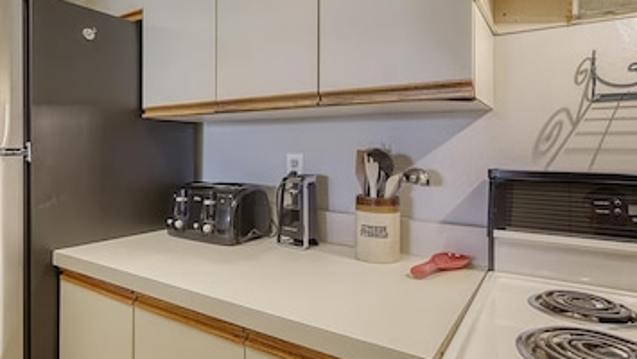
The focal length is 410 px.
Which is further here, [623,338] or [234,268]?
[234,268]

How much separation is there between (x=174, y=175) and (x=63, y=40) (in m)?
0.69

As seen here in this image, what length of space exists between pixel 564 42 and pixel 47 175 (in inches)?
62.2

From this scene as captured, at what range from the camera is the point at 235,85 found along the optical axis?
1.29 meters

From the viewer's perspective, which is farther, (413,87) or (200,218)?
(200,218)

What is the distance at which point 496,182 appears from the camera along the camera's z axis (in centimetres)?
122

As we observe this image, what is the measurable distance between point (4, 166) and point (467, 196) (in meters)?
1.40

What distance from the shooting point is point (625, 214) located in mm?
1106

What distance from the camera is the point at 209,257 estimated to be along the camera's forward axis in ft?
4.21

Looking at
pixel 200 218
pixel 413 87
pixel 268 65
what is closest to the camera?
pixel 413 87

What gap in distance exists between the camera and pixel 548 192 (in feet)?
3.86

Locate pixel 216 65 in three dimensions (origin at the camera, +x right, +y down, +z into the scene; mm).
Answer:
(-356, -392, 1325)

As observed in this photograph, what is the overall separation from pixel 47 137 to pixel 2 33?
1.10ft

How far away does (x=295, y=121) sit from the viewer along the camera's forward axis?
1565mm

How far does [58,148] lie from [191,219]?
1.72ft

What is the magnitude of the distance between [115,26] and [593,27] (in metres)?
1.52

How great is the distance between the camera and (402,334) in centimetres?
80

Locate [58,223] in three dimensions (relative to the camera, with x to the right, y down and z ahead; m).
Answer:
(-0.87, 0.14, 1.27)

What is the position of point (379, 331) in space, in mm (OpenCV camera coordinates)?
(105, 279, 811)

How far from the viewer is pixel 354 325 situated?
830mm

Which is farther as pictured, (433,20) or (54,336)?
(54,336)

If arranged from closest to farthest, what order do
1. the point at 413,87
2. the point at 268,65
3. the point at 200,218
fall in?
the point at 413,87 → the point at 268,65 → the point at 200,218

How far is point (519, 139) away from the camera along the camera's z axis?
124 centimetres
